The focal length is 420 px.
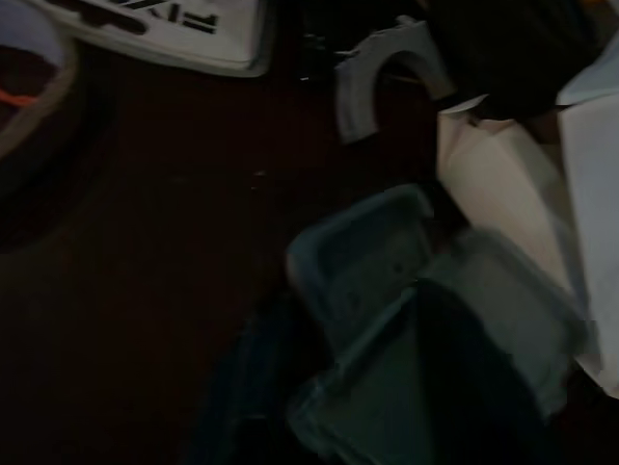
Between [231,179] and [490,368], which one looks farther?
[231,179]

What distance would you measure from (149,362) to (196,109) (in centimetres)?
7.6

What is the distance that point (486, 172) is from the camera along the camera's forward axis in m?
0.140

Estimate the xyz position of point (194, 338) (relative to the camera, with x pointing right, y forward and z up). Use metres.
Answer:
(-0.028, 0.103, -0.026)

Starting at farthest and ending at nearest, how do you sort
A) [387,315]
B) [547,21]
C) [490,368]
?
[547,21], [387,315], [490,368]

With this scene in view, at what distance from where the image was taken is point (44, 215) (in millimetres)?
101

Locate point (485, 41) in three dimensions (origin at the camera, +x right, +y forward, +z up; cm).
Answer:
(6.2, 14.5, 6.7)

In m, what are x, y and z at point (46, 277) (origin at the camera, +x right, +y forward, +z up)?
(-0.059, 0.095, -0.010)

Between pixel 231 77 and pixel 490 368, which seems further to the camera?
pixel 231 77

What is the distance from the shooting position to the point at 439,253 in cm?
11.9

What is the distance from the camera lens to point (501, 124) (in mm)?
146

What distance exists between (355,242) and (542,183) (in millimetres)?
74

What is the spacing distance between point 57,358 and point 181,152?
0.062m

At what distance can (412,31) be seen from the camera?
0.521 feet

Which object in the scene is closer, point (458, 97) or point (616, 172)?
point (616, 172)

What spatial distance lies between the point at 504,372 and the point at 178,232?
0.083m

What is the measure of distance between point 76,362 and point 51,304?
0.047 ft

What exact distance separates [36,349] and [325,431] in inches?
2.47

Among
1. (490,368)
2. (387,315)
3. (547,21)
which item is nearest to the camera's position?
(490,368)

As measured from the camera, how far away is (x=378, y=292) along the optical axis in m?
0.105

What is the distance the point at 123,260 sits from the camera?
0.103 m

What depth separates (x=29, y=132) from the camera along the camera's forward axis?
9.8 cm

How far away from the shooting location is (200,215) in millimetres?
116
